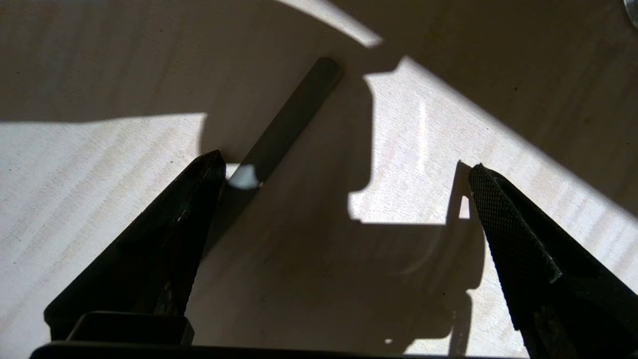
In the actual world, the toothbrush handle at (294, 119) is how far from the spot at pixel (511, 122)? About 8.3 centimetres
From this vantage point, how far off is the toothbrush handle at (294, 119)? About 11.8 centimetres
need distance the spot at pixel (45, 195) to the spot at pixel (150, 208) About 6.5 centimetres
I want to know how far the spot at pixel (288, 149) is from the spot at pixel (324, 146). About 1.3 centimetres
The spot at pixel (45, 195) or the spot at pixel (618, 284), which one's closer? The spot at pixel (618, 284)
What's the camera's distance to the spot at pixel (324, 146)? About 12.1 centimetres
